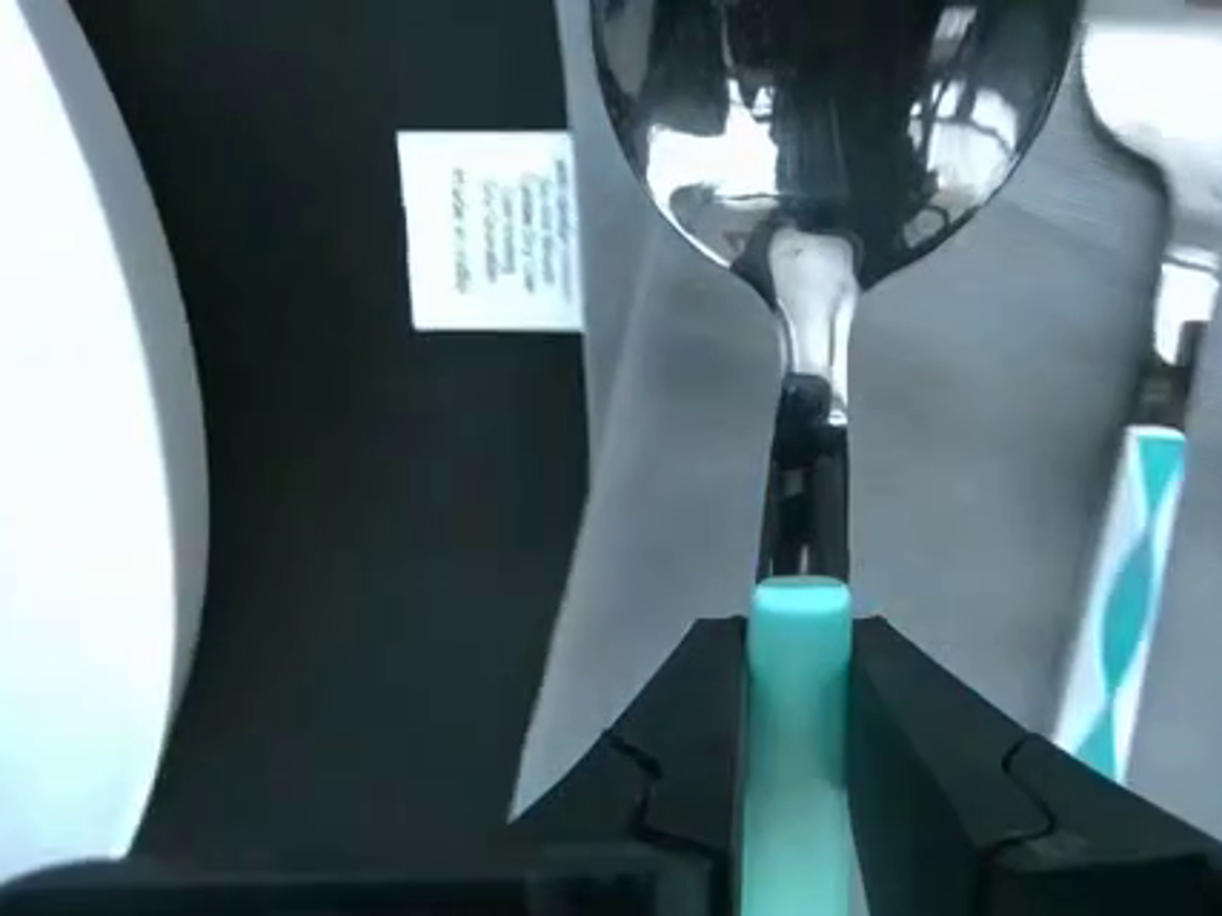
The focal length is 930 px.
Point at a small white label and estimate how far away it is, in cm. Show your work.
Position in the image: (487, 181)
Opposite edges: (490, 133), (490, 327)
Size in the image = 327 - 133 = 194 px
Actual size ≈ 2.5 cm
Depth = focal length × actual size / size in the image = 930 × 2.5 / 194 = 12.0 cm
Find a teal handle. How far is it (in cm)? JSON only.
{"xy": [799, 634], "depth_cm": 9.4}
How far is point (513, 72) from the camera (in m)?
0.115
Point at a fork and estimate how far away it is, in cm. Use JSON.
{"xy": [1220, 75], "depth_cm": 10.1}
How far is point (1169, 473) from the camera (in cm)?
11.5
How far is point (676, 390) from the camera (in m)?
0.122
